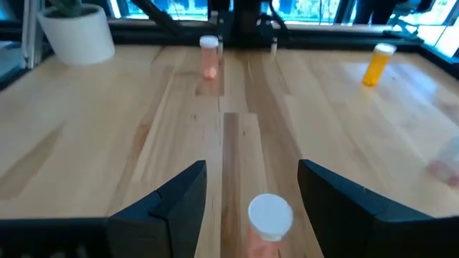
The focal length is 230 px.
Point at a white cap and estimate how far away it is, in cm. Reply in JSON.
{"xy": [270, 210], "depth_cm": 13.6}
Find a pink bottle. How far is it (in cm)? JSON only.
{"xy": [208, 40], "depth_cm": 34.2}
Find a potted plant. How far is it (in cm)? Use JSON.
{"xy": [74, 24], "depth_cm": 35.2}
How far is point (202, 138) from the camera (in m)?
0.268
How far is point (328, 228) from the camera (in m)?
0.080
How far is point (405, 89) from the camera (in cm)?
37.0
